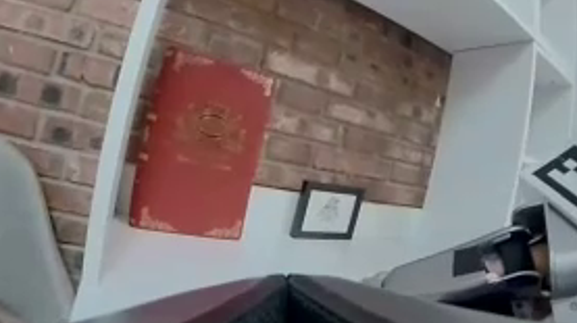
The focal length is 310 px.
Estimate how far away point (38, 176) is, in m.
0.468
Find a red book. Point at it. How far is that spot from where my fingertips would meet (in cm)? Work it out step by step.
Where the fingertips would meet: pixel (312, 269), depth ≈ 11.0 cm
Red book: pixel (209, 109), depth ≈ 46.7 cm
Forward = object depth - fingertip depth = 46.7 - 11.0 = 35.7 cm
Right of the fingertips ≈ -13.2 cm
Down from the fingertips ≈ -7.7 cm
Total distance = √(forward² + right² + down²) = √(35.7² + (-13.2)² + (-7.7)²) = 38.8 cm
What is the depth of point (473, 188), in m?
0.652
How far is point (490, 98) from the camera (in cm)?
66.1
